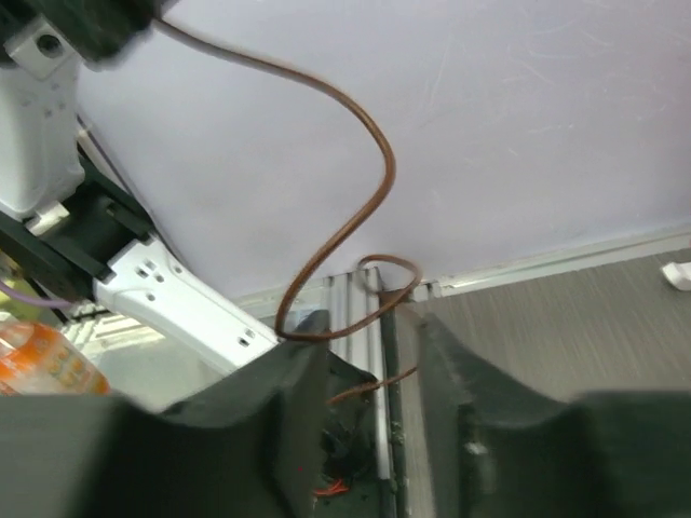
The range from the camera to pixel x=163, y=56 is 56.1 centimetres.
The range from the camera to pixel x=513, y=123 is 59.2 centimetres.
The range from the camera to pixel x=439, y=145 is 61.5 centimetres.
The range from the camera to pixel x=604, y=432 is 3.3 centimetres.
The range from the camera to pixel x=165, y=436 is 4.5 centimetres.
